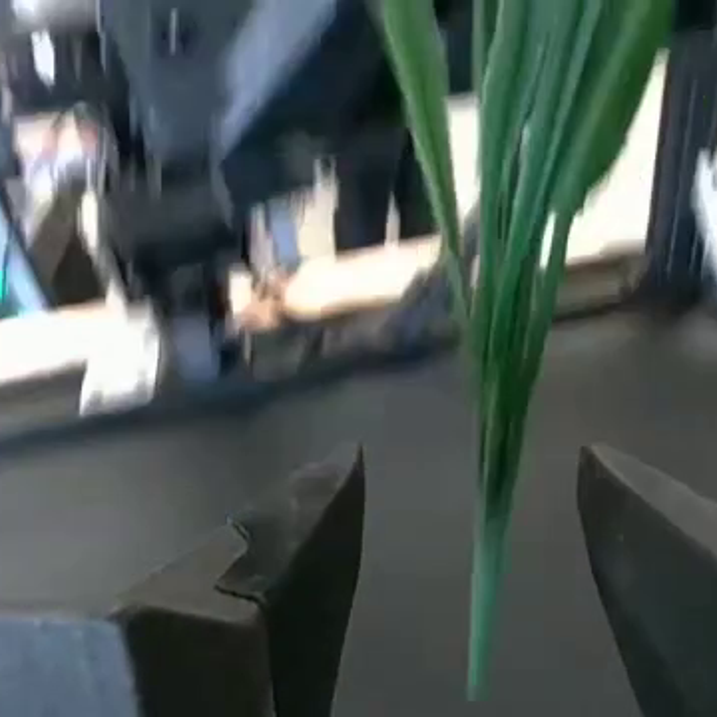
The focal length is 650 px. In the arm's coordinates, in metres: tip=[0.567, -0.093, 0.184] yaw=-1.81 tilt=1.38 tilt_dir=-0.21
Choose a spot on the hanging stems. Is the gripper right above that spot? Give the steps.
Hanging stems: at (512, 299)
Spot straight below the gripper: (480, 477)
Gap right in the image: about 0.007 m
Gap up in the image: about -0.002 m
Image right, in the arm's axes = (cos(yaw), sin(yaw)) = (cos(-1.81), sin(-1.81)) = (-0.237, -0.972)
Image up, in the arm's axes = (-sin(yaw), cos(yaw)) = (0.972, -0.237)
Move = gap right * image right + gap up * image up = 0.007 * (-0.237, -0.972) + (-0.002) * (0.972, -0.237) = (-0.004, -0.006) m
Goal = tip + move = (0.567, -0.093) + (-0.004, -0.006) = (0.563, -0.099) m
Length of the move = sqrt((-0.004)^2 + (-0.006)^2) = 0.007 m
Lined up (within 0.02 m)? 0.007 < 0.02, so yes
